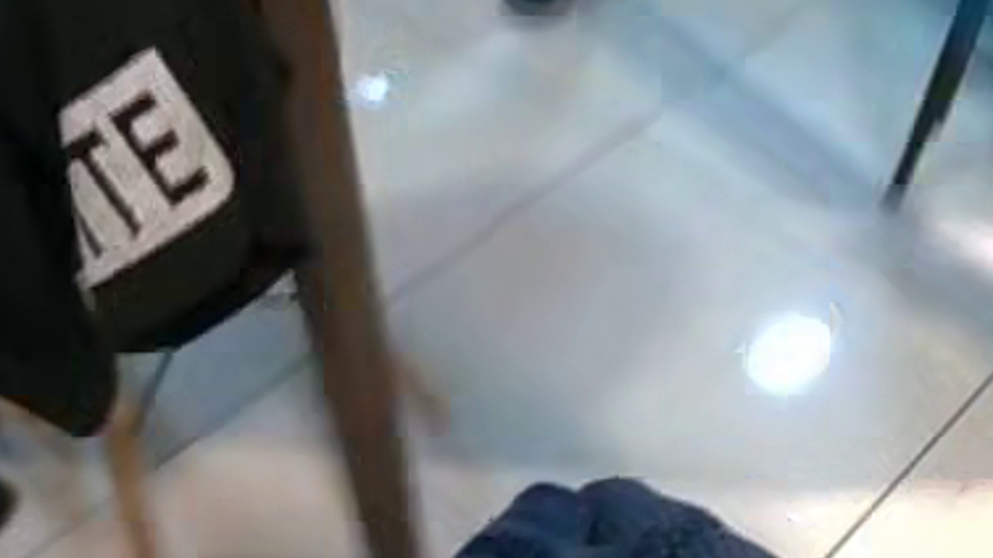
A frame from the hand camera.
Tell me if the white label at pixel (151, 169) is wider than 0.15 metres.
No.
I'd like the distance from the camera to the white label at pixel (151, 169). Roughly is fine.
About 17 inches.
